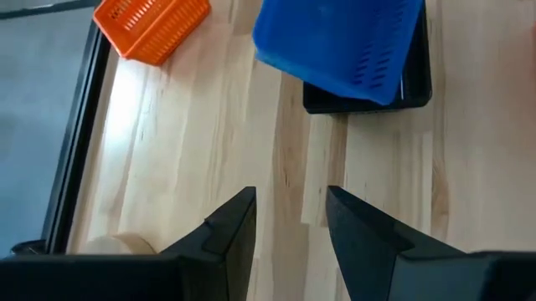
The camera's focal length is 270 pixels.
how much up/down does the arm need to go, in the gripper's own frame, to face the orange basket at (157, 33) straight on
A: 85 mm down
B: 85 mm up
B
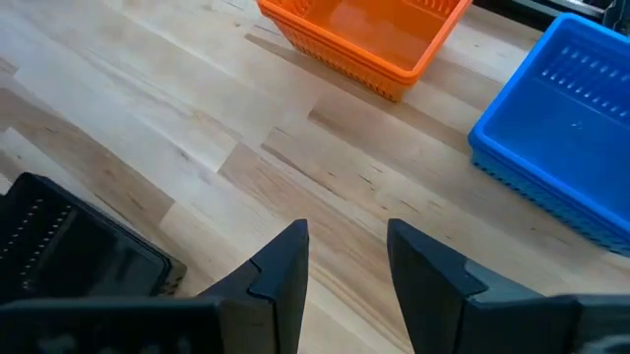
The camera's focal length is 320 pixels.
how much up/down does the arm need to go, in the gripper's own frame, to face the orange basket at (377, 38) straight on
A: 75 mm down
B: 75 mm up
B
